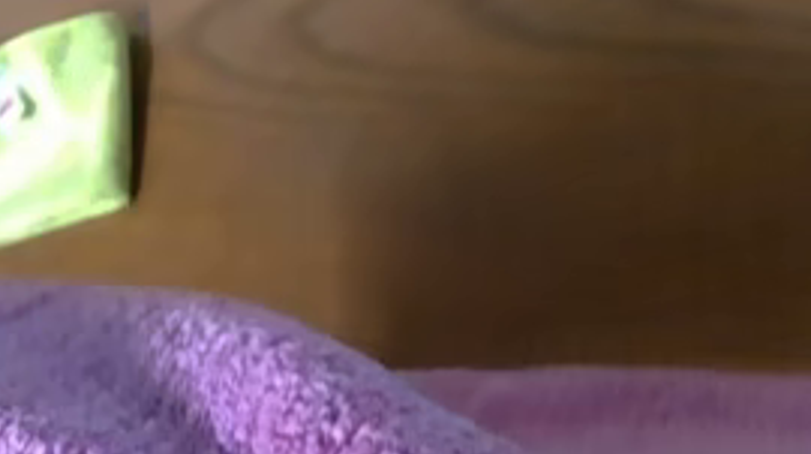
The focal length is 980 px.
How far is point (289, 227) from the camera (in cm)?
48.8
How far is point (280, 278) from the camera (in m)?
0.482
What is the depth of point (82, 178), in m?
0.563
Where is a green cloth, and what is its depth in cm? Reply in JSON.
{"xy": [28, 127], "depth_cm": 59.5}
